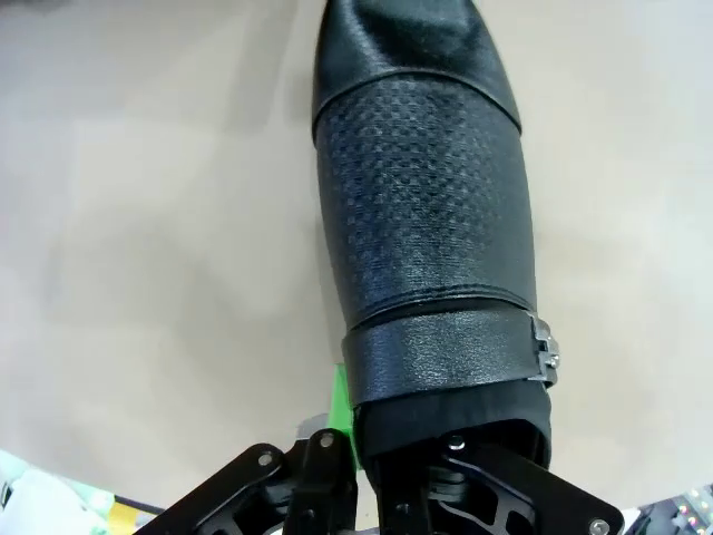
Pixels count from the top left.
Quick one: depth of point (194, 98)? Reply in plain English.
15.9 cm.
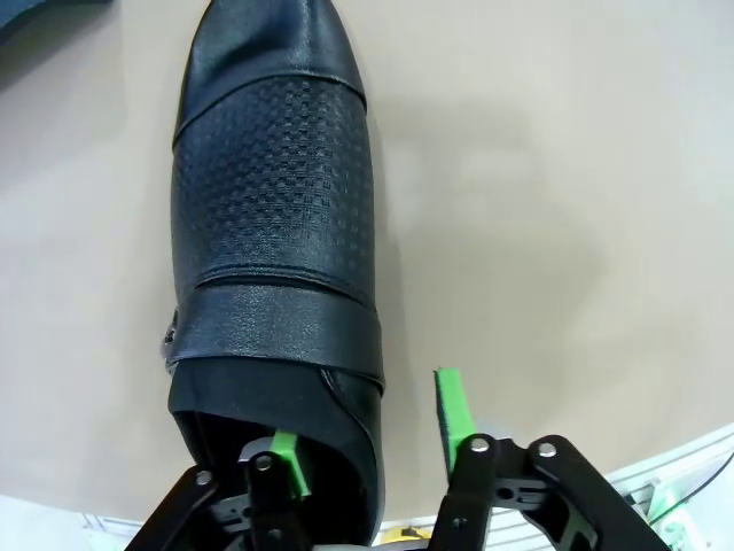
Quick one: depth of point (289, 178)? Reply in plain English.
13.4 cm.
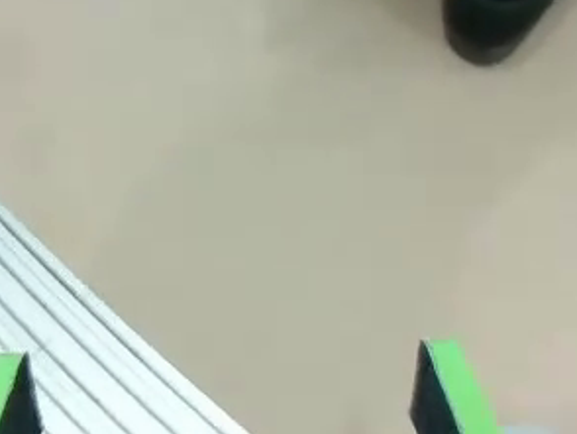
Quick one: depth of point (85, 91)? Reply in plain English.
55.4 cm.
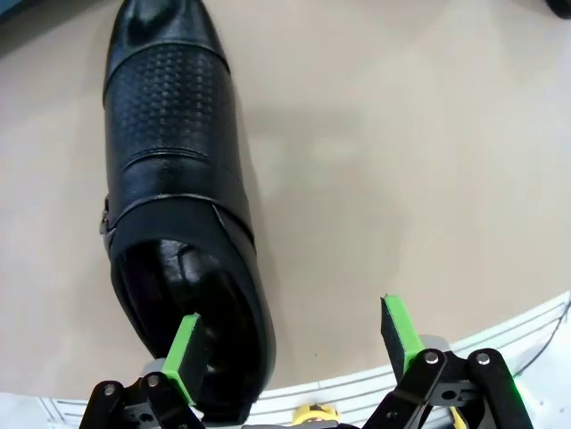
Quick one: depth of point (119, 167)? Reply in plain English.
13.7 cm.
